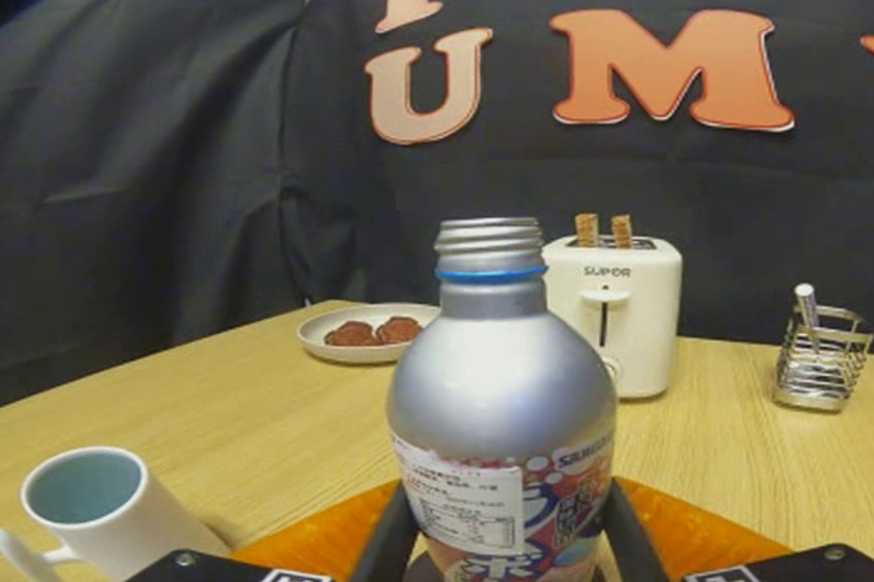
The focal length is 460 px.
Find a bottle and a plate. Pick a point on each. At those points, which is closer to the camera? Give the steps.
Bottle: pixel (501, 404), depth ≈ 10.0 cm
Plate: pixel (369, 313), depth ≈ 68.5 cm
Depths: 10.0 < 68.5
Closer to the camera: bottle
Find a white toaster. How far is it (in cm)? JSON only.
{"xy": [613, 285], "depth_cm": 39.2}
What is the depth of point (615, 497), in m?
0.131
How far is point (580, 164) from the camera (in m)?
0.702
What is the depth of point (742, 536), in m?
0.097
